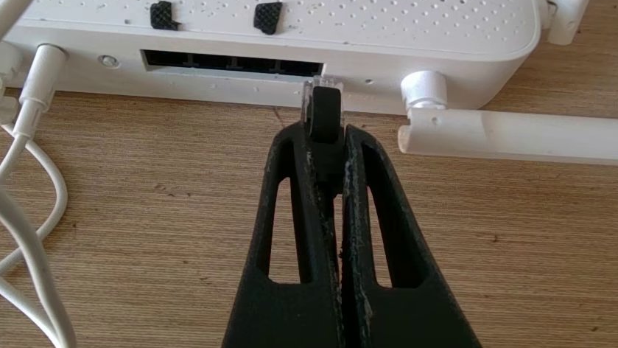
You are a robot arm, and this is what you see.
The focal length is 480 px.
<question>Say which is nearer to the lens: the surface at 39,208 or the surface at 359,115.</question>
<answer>Pretty sure it's the surface at 39,208.</answer>
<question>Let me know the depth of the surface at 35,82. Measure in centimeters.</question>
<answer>It's 15 cm away.</answer>
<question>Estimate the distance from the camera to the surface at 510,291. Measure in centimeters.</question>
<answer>About 17 cm from the camera.</answer>
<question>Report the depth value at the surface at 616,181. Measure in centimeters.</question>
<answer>I'd estimate 19 cm.</answer>
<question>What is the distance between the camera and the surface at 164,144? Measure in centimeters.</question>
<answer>Estimated at 18 cm.</answer>
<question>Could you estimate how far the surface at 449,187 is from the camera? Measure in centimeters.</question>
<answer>19 cm or so.</answer>
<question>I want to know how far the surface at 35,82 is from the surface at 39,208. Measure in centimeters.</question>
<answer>It's about 4 cm.</answer>
